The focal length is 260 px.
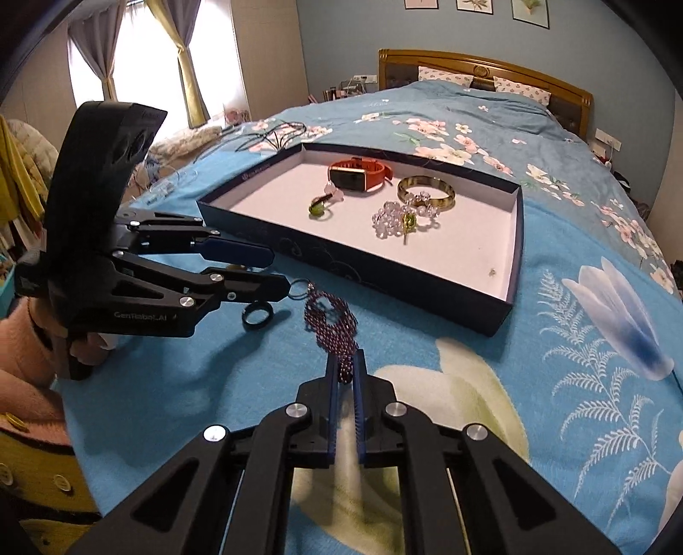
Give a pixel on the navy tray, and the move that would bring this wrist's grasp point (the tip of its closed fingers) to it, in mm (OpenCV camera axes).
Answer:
(342, 265), offset (-2, -57, 46)

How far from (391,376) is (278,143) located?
89.1cm

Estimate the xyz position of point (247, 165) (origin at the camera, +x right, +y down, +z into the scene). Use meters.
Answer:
(-0.150, -0.206, 0.358)

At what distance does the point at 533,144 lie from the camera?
0.72 meters

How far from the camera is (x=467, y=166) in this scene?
44.5 cm

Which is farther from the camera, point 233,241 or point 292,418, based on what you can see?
point 233,241

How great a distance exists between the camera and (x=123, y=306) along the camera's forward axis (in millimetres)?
82

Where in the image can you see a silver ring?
(301, 290)

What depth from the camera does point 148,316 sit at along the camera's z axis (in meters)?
0.09

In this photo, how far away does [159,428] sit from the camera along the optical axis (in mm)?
117

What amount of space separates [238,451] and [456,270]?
17.8cm

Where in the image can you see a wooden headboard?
(483, 71)

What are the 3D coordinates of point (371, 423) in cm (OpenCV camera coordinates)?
(0.9, 3.9, 7.4)

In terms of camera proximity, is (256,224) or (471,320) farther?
(256,224)

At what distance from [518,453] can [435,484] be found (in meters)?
0.09

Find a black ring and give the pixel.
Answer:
(257,316)

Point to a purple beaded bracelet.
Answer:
[331, 316]

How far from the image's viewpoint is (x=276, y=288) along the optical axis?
6.28 inches

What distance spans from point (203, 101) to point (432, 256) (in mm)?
2715

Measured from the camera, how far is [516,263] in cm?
14.8

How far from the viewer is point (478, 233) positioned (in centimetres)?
21.0

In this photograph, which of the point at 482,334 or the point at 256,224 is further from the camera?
the point at 256,224
